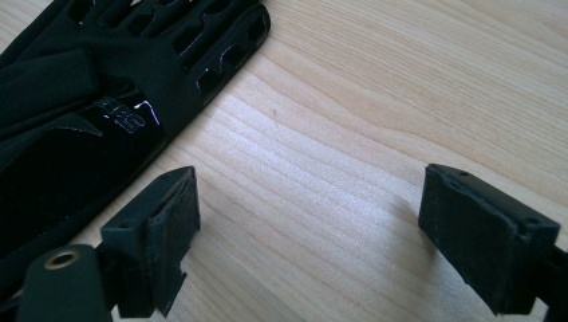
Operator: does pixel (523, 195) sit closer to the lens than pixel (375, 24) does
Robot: Yes
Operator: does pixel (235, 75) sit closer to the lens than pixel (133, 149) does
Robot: No
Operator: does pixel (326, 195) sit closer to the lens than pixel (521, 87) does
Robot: Yes
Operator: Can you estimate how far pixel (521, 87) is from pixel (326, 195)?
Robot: Roughly 10.8 cm
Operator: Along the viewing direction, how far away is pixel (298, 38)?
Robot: Roughly 15.0 cm
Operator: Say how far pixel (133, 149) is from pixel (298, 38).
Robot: Roughly 9.6 cm
